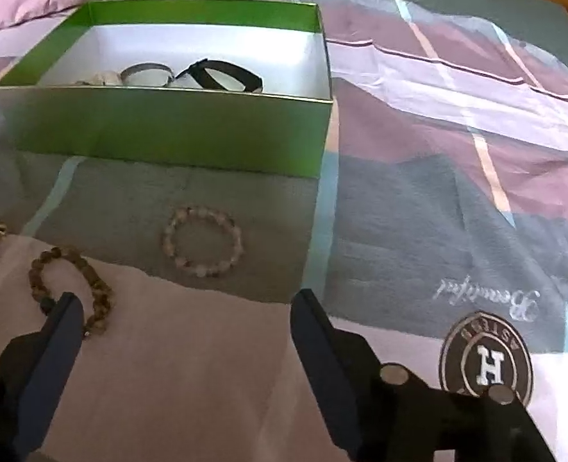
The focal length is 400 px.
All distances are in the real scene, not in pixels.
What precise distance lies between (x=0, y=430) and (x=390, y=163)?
327mm

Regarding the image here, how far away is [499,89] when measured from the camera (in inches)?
18.19

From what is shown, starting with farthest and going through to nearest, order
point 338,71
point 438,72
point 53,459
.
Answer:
point 438,72
point 338,71
point 53,459

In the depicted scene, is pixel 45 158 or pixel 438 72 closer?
pixel 45 158

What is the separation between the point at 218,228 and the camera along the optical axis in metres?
0.270

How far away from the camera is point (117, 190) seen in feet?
0.921

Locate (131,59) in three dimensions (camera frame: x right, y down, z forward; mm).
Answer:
(-171, -200, 405)

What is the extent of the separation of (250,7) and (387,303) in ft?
1.088

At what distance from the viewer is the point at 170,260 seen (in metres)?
0.249

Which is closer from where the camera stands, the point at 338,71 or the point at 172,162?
the point at 172,162

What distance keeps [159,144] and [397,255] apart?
0.195 m

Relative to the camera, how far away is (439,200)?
0.994ft

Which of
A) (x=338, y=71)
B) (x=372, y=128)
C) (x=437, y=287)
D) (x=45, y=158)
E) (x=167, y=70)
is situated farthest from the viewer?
(x=338, y=71)

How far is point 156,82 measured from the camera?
1.241ft

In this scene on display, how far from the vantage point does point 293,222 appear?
0.282 metres

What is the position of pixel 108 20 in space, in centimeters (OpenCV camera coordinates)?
(-19.8, -25.1, 38.5)

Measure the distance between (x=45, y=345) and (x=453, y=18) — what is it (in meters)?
0.763

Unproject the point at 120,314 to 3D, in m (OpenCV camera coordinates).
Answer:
(-0.096, 0.052, 0.219)

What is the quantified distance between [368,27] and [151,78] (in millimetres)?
346

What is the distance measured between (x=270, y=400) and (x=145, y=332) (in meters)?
0.082

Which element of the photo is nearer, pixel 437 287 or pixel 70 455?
pixel 70 455

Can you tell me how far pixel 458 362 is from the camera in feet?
0.744

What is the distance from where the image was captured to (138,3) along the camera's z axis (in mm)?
372
